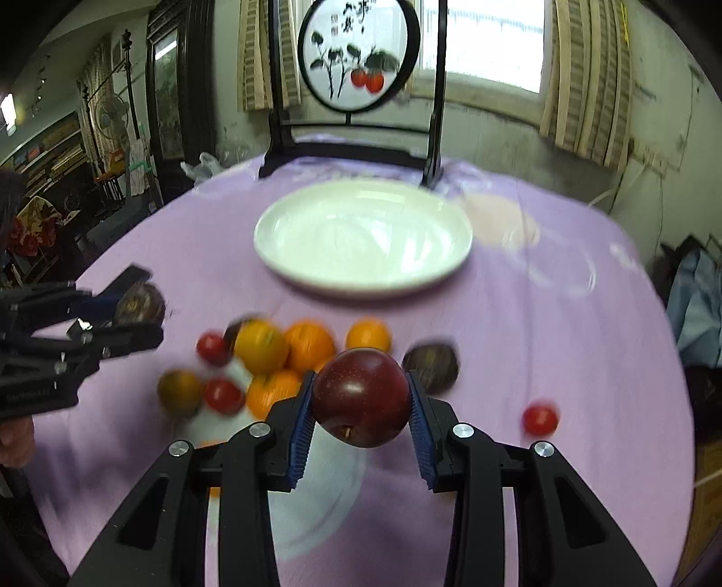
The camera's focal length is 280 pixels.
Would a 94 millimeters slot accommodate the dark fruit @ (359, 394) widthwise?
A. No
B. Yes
B
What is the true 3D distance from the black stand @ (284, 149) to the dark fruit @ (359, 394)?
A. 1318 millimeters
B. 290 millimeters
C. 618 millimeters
C
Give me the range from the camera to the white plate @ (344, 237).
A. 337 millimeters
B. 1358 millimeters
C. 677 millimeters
A
